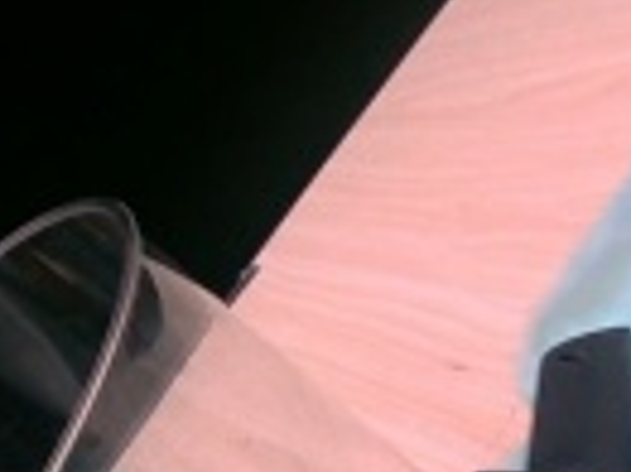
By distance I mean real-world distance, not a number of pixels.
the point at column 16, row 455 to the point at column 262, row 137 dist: 917 mm.
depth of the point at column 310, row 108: 1227 mm.
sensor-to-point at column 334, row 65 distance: 1234 mm.
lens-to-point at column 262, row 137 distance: 1209 mm.
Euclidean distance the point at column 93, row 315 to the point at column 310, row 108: 954 mm.
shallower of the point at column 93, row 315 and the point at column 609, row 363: The point at column 609, row 363.
